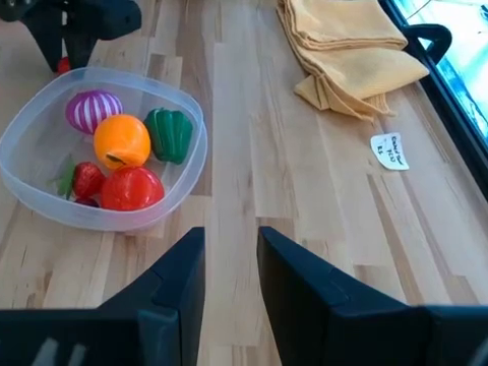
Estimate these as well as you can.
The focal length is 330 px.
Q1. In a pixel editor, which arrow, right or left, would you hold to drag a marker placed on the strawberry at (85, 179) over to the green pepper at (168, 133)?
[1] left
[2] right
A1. 2

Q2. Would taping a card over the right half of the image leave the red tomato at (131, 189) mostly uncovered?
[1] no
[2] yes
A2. 2

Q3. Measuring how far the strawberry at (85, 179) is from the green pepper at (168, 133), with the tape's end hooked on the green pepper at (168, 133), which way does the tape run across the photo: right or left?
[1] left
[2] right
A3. 1

